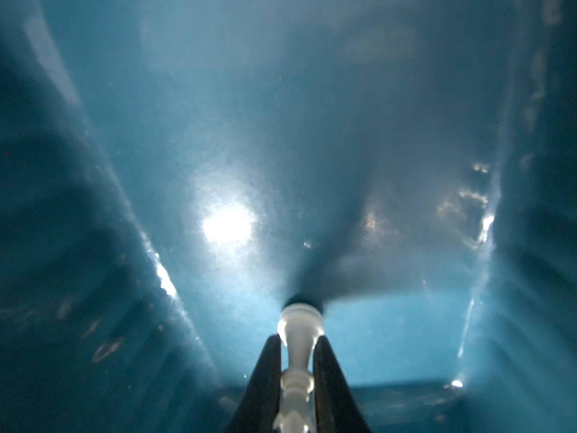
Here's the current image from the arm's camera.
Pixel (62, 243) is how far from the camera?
Its depth is about 7.7 cm.
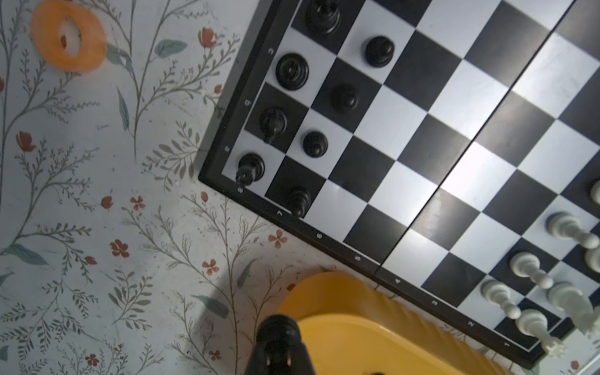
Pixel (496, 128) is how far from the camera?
Its depth is about 18.8 cm.
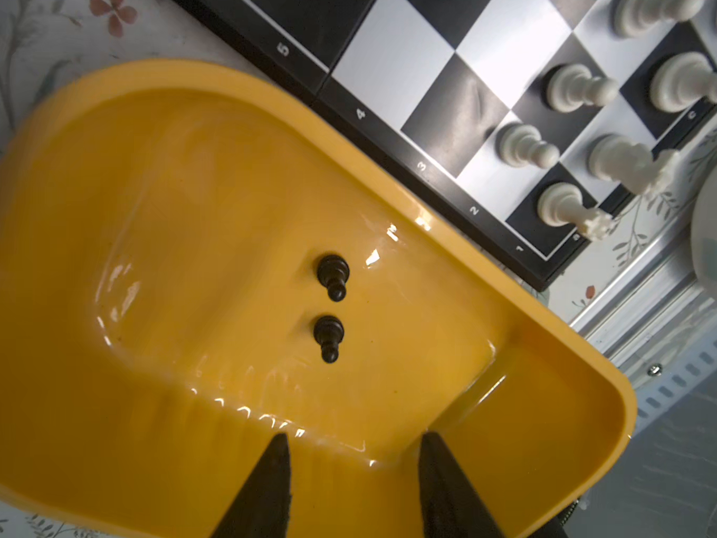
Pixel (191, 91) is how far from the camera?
Its depth is about 7.8 cm.
